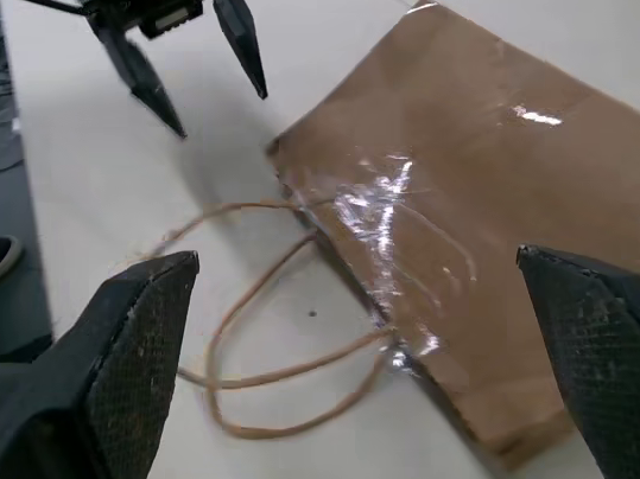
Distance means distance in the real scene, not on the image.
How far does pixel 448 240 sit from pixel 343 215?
0.05 m

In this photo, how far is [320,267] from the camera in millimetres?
252

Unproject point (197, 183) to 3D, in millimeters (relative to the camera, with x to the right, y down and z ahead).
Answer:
(-77, -36, 296)

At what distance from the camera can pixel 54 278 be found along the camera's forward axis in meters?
0.26

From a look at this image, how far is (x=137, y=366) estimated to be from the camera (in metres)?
0.07

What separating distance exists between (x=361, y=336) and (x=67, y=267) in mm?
169

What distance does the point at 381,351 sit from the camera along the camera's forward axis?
0.725 feet

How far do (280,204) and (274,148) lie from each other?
0.03m

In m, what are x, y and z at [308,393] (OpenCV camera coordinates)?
(-0.005, 0.069, 0.211)

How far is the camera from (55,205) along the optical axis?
0.29m

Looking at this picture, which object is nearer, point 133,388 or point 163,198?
point 133,388

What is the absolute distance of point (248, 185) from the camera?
0.959 feet

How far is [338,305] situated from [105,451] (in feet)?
0.59

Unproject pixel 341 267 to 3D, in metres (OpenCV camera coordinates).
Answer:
(0.012, 0.015, 0.252)

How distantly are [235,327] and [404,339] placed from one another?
0.274ft

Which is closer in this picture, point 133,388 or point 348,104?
point 133,388

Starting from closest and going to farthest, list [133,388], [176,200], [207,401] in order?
[133,388]
[207,401]
[176,200]

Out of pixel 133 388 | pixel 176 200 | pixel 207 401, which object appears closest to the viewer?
pixel 133 388

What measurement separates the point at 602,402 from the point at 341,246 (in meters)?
0.16

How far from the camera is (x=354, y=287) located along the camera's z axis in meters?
0.24

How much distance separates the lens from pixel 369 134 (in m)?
0.25

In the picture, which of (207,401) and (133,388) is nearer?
(133,388)

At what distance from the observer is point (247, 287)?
9.70 inches
